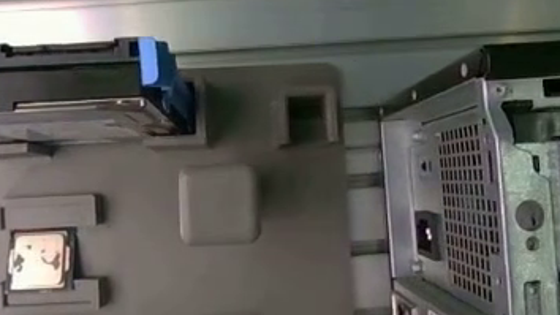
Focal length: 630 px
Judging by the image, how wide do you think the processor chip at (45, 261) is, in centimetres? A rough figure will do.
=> about 4 cm
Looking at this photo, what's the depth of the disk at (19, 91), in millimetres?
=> about 217 mm
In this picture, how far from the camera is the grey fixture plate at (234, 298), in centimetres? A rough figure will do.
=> about 36 cm
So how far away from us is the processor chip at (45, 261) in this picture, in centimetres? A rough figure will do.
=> about 35 cm
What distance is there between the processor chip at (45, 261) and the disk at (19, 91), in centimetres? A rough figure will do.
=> about 16 cm
